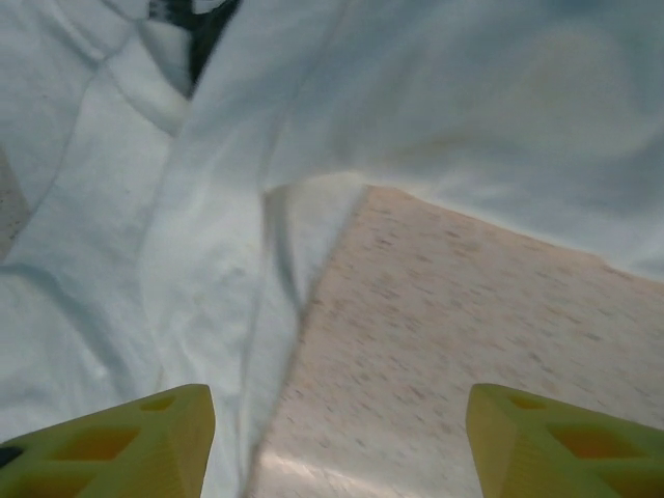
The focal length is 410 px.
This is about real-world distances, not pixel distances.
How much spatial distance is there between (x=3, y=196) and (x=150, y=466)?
260 mm

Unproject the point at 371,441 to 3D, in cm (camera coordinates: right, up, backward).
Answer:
(2.0, -9.7, -20.8)

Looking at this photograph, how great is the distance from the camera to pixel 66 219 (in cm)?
23.7

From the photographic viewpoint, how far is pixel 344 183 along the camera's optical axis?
206 millimetres

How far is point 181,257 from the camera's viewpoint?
218 millimetres

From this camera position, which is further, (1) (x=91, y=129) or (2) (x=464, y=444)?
(1) (x=91, y=129)

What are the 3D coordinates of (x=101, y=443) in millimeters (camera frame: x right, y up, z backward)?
(-41, -34, -71)

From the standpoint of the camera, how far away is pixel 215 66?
0.20 metres

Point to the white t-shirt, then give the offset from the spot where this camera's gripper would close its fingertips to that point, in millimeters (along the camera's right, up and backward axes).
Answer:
(209, 209), offset (-64, 57, -111)

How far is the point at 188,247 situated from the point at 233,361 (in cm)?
6.5

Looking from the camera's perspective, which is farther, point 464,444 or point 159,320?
point 159,320

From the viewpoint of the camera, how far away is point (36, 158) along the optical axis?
241 millimetres

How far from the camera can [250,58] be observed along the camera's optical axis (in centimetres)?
20.2

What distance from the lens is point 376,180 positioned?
20.2 centimetres

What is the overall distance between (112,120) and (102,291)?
0.10m

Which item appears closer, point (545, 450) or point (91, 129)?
point (545, 450)

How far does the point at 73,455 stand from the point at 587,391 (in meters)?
0.21

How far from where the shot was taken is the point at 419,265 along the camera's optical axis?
20.1cm
